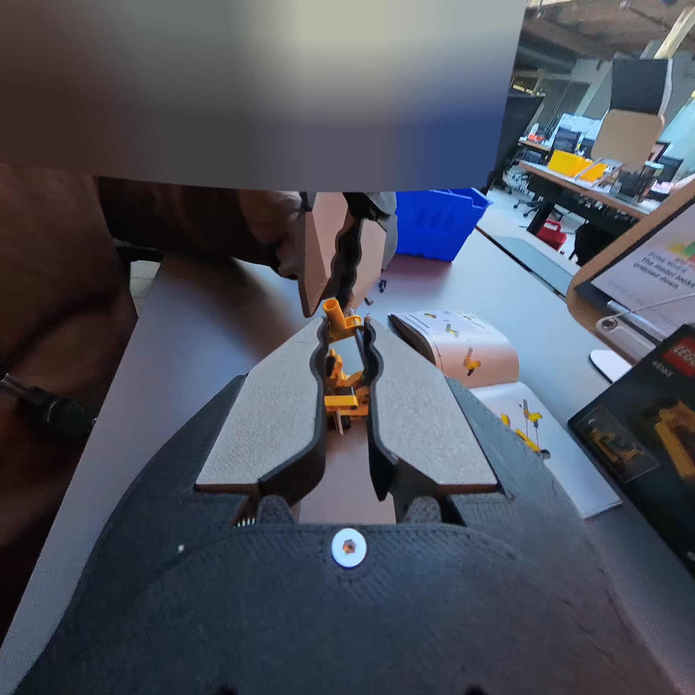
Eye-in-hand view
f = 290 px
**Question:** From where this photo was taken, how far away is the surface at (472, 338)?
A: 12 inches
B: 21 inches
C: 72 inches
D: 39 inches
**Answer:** A

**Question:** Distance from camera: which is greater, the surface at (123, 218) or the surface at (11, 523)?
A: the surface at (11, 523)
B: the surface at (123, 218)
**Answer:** B

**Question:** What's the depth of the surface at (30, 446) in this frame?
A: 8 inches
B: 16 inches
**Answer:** A

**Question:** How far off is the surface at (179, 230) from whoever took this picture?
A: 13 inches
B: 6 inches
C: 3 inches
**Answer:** A

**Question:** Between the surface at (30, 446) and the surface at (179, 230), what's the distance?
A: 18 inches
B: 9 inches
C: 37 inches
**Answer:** B

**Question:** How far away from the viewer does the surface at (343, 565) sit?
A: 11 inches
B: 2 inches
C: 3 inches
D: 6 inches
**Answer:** B

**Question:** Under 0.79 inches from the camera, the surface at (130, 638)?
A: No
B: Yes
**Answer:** A

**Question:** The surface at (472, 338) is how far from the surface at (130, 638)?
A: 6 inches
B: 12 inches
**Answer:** B

